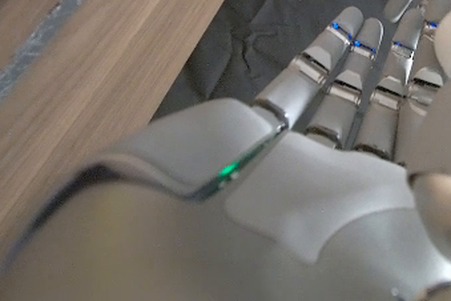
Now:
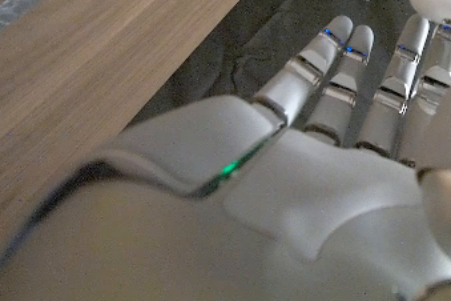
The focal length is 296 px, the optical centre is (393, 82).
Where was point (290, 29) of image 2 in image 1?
[294, 1]
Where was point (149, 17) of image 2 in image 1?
[159, 15]
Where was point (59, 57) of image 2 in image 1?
[87, 71]
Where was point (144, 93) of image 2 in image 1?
[164, 84]
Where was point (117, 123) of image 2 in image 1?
[145, 115]
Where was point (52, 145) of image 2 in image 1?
[95, 147]
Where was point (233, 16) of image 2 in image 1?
out of view
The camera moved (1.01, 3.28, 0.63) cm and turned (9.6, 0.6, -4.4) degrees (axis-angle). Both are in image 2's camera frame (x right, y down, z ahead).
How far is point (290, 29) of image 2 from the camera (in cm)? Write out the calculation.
In image 1: (294, 1)
Lens distortion: small, but non-square pixels can throw off triangulation
Depth ≈ 57.4 cm
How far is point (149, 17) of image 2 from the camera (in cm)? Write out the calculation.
In image 1: (159, 15)
Lens distortion: small, but non-square pixels can throw off triangulation
Depth ≈ 32.4 cm
